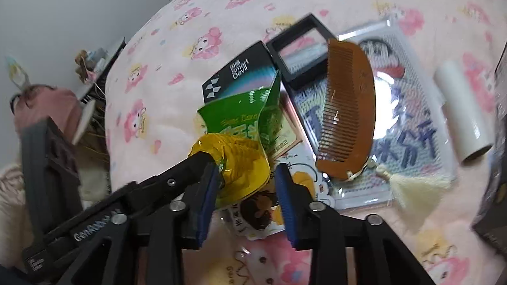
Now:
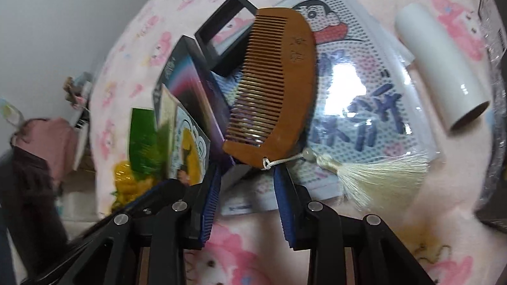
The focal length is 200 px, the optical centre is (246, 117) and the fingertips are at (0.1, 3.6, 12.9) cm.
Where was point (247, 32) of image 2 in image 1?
[323, 57]
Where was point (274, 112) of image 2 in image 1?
[352, 133]
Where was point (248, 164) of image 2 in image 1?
[334, 176]
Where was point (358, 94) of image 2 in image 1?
[407, 125]
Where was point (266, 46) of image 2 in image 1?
[342, 76]
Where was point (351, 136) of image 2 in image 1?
[399, 156]
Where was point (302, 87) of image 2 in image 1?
[369, 114]
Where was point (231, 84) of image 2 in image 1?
[301, 98]
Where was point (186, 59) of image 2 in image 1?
[268, 67]
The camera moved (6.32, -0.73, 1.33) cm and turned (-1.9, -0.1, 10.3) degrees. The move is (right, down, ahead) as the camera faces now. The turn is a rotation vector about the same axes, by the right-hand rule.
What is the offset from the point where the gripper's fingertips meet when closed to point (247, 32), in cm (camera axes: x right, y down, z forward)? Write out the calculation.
In image 1: (323, 57)
Lens distortion: too large to triangulate
Estimated depth ≈ 15.1 cm
Right of the camera ≈ 0.0 cm
Down from the camera ≈ -6.9 cm
Offset = (right, down, depth) − fingertips = (0.0, -6.9, 15.1) − (0.1, 3.6, 12.9) = (-0.1, -10.5, 2.2) cm
Between the fingers? no
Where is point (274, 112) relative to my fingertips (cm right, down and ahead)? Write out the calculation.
In image 1: (352, 133)
Lens distortion: too large to triangulate
Estimated depth ≈ 12.5 cm
Right of the camera = (x − centre x) × depth ÷ focal length = (274 − 246) × 12.5 ÷ 200 = 1.8 cm
Down from the camera = (y − centre y) × depth ÷ focal length = (112 − 117) × 12.5 ÷ 200 = -0.3 cm
Offset = (right, down, depth) − fingertips = (1.8, -0.3, 12.5) − (0.1, 3.6, 12.9) = (1.7, -3.9, -0.4) cm
Between the fingers? no
